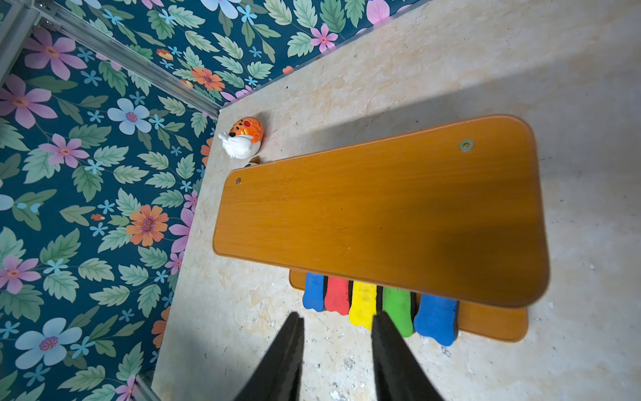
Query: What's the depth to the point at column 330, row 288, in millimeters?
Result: 293 millimeters
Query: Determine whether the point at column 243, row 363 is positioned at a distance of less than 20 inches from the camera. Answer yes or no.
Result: yes
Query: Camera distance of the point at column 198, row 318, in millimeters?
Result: 501 millimeters
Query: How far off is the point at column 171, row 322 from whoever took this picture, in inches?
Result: 22.2 inches
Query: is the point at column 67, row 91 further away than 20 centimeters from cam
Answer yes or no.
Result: yes
